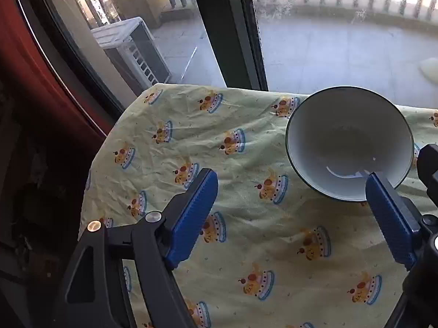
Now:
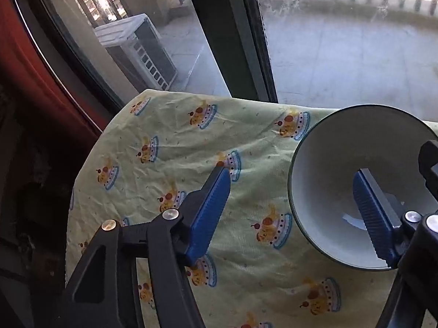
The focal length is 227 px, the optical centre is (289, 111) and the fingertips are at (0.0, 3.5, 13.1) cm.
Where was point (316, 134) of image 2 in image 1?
[303, 111]
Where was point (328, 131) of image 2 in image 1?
[313, 106]
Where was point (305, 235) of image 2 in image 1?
[306, 186]
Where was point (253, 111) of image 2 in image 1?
[253, 98]
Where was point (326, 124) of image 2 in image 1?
[310, 102]
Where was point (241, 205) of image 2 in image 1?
[246, 170]
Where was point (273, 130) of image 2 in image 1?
[270, 112]
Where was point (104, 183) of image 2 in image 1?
[121, 163]
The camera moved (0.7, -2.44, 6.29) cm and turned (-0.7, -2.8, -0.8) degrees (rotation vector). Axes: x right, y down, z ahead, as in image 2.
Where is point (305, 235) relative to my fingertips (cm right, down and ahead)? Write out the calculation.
In image 1: (306, 186)
Lens distortion: too large to triangulate
Depth by eye ~ 12.6 cm
Right of the camera ~ 1.0 cm
Down from the camera ~ 7.7 cm
Offset = (right, down, depth) - fingertips = (1.0, 7.7, 12.6) - (0.0, 3.5, 13.1) = (1.0, 4.2, -0.5) cm
Between the fingers? no
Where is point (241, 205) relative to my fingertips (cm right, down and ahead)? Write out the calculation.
In image 1: (246, 170)
Lens distortion: too large to triangulate
Depth by eye ~ 20.5 cm
Right of the camera ~ -4.7 cm
Down from the camera ~ 9.2 cm
Offset = (right, down, depth) - fingertips = (-4.7, 9.2, 20.5) - (0.0, 3.5, 13.1) = (-4.7, 5.7, 7.4) cm
Between the fingers? no
